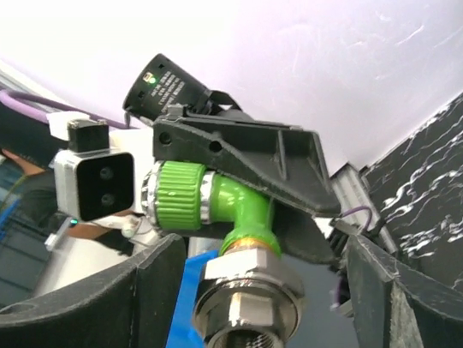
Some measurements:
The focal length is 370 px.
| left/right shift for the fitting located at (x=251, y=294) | 3 mm to the left. |
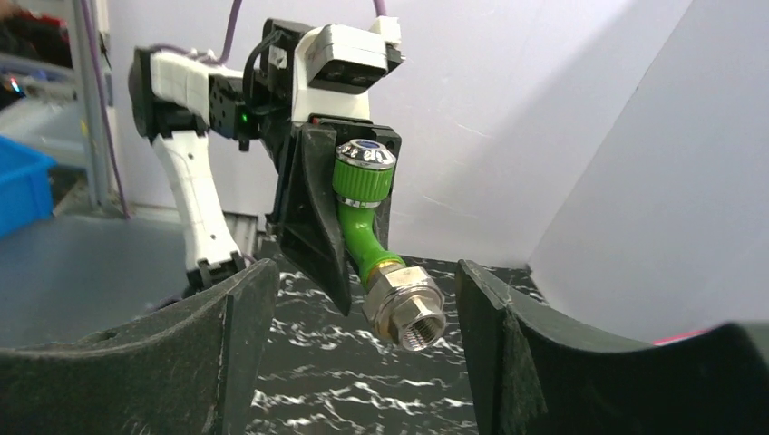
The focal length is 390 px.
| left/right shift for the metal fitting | 17 mm to the right. |
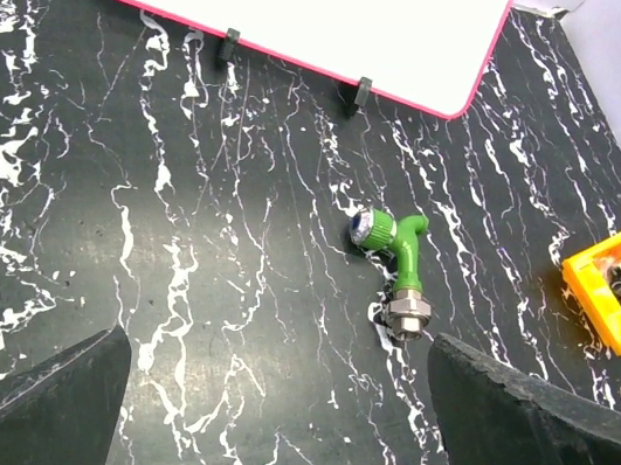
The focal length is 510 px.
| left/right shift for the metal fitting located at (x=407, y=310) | 113 mm to the right. |
